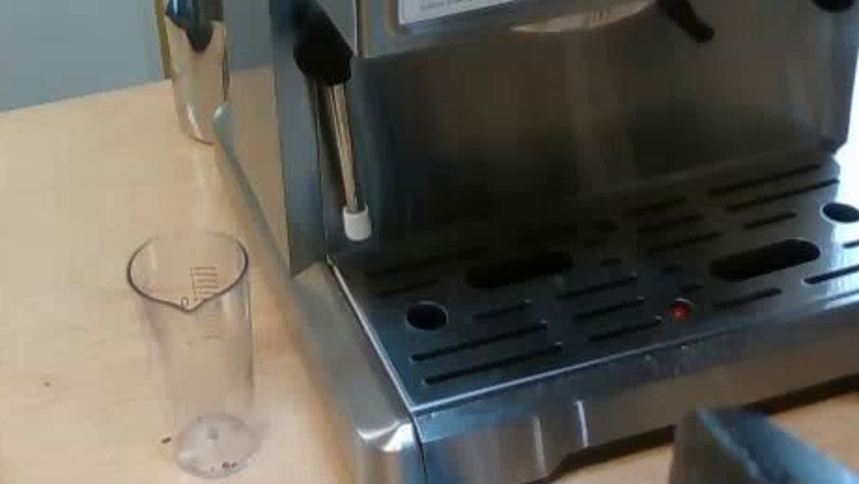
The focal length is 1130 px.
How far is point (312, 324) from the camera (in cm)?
53.8
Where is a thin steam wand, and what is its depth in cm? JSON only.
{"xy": [344, 150], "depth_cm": 51.6}
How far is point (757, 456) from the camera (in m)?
0.102
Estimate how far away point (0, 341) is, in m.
0.622
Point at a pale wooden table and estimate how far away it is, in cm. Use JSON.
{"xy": [55, 204], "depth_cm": 72.2}
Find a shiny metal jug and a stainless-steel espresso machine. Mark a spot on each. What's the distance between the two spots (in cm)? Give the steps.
Shiny metal jug: at (195, 55), depth ≈ 73.2 cm
Stainless-steel espresso machine: at (561, 129), depth ≈ 56.4 cm
Difference in the image plane ≈ 20.8 cm
Depth difference = 73.2 - 56.4 = 16.8 cm
Total distance = √(difference in the image plane² + depth difference²) = √(20.8² + 16.8²) = 26.7 cm
